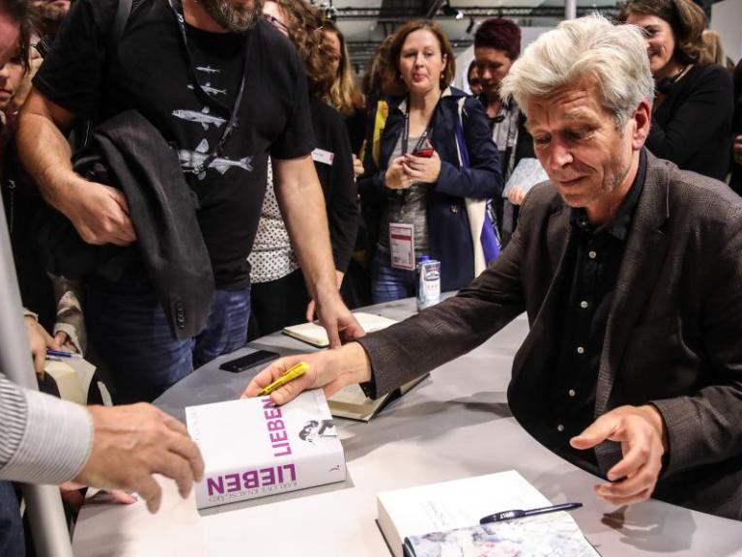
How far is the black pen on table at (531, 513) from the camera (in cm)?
90.5
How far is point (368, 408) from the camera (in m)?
1.397
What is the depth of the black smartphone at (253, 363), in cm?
165.9
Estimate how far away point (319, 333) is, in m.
1.931
